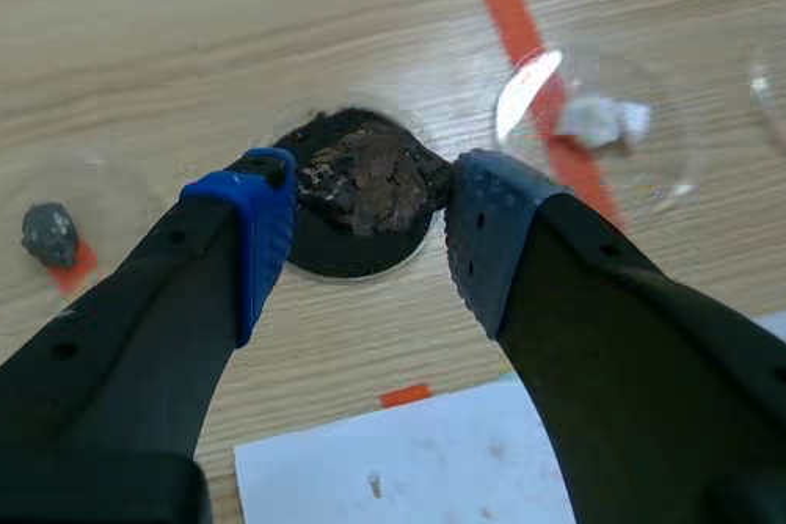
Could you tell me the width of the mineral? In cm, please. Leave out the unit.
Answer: 2.6
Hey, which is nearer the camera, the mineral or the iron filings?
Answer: mineral
